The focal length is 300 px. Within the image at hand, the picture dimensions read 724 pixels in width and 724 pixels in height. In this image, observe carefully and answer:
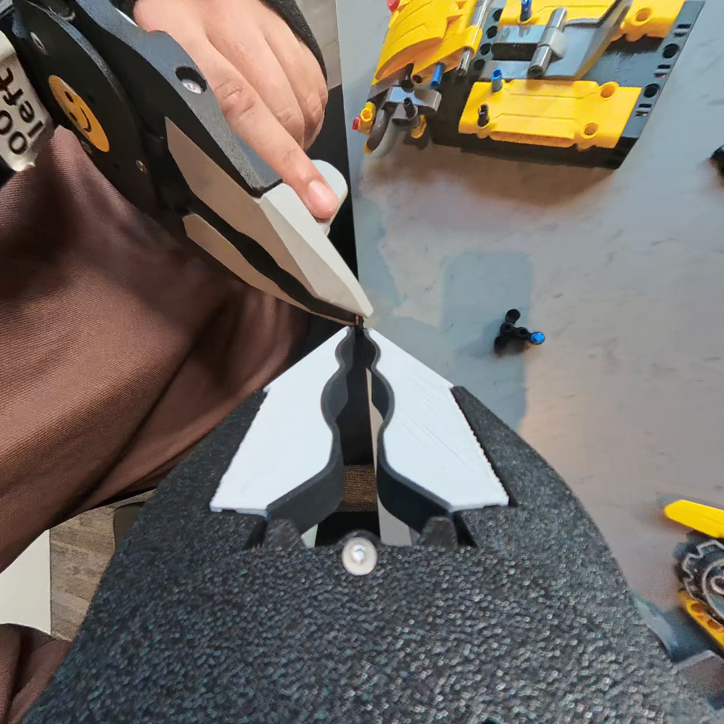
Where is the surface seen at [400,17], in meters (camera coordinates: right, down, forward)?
(0.021, -0.183, 0.161)

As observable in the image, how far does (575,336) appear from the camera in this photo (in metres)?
0.168

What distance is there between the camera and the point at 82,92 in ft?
0.373

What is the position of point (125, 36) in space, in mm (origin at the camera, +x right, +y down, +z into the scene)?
(-72, -98, 92)

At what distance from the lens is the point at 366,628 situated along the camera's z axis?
44 mm

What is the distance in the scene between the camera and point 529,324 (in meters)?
0.176

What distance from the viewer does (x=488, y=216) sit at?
185mm

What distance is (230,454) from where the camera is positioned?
2.93 inches

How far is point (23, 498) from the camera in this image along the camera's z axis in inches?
7.51

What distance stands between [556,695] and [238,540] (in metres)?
0.052

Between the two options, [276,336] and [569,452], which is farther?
[276,336]

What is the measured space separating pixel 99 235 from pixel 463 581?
0.284 meters

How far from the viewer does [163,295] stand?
229 millimetres

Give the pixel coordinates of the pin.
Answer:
(358, 323)

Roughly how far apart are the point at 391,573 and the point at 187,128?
141 millimetres

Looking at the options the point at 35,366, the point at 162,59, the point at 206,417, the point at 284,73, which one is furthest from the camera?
the point at 206,417

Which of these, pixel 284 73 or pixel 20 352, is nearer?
pixel 284 73

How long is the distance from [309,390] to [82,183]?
0.248m
